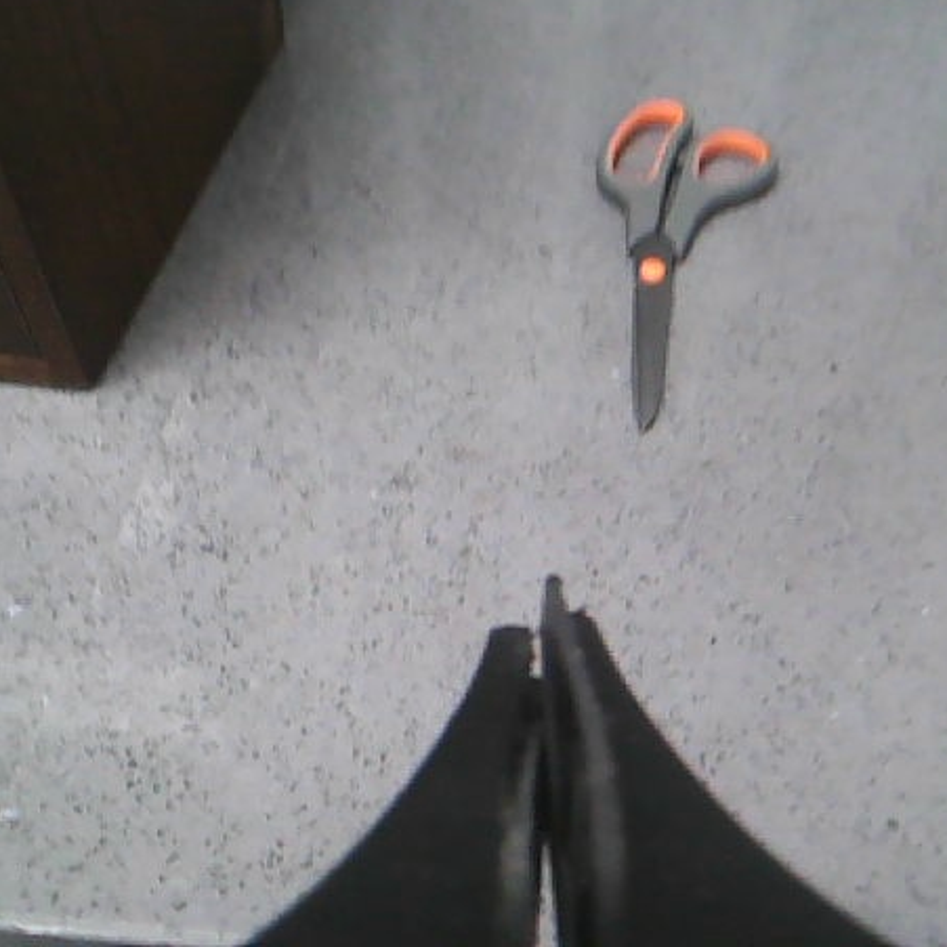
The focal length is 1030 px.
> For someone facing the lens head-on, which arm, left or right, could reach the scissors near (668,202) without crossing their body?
left
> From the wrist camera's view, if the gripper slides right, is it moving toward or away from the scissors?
toward
